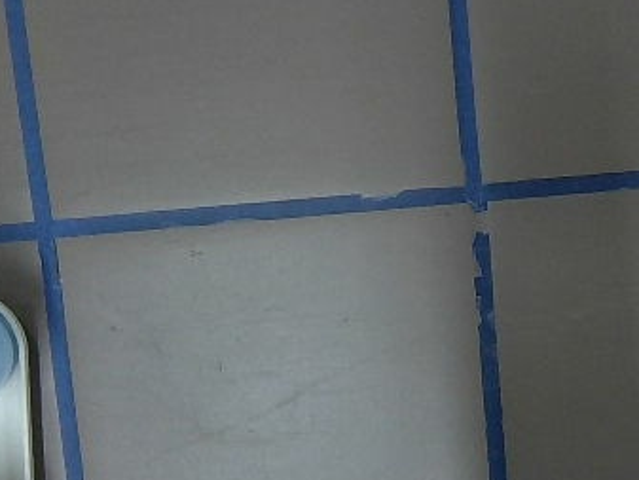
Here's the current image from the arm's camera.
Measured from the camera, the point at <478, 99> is 47.9 centimeters away.
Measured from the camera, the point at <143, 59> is 49.7 centimeters away.
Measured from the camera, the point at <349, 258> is 49.5 centimeters away.
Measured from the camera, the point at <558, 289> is 48.4 centimeters away.
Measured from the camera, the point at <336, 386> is 50.2 centimeters away.
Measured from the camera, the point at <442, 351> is 49.4 centimeters away.
